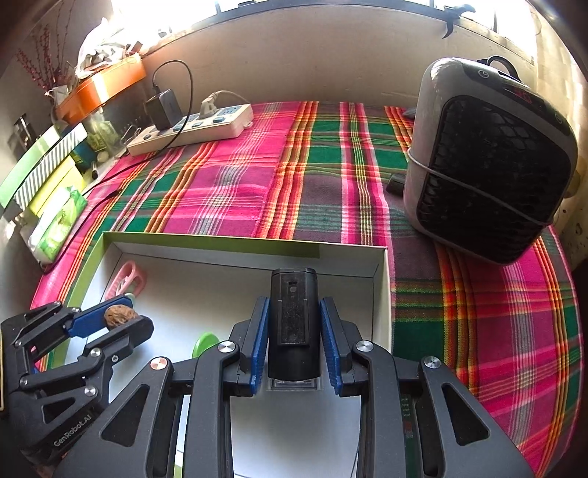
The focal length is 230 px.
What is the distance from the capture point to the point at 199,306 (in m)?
0.146

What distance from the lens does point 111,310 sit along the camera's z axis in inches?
4.40

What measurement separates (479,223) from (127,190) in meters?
0.403

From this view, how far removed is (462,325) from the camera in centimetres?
11.3

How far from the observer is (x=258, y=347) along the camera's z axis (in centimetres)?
8.1

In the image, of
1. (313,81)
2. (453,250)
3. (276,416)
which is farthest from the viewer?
(313,81)

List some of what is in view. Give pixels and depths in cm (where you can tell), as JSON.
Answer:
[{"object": "grey heater", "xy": [489, 162]}, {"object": "walnut", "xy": [119, 315], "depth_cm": 11.4}]

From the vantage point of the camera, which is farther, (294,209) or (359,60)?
(359,60)

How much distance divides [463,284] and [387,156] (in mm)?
159

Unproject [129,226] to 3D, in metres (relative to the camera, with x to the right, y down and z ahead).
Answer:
(-0.187, -0.023, 0.210)

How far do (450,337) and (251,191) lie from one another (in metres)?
0.203

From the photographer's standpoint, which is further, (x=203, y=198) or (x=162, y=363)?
(x=203, y=198)

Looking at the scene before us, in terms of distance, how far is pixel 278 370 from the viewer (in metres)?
0.097

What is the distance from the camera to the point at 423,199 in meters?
0.128

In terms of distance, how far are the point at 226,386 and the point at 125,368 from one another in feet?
0.424

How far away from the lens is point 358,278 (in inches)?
5.59

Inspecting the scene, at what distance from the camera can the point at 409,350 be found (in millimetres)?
114

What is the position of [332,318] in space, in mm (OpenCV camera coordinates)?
(18, 32, 98)
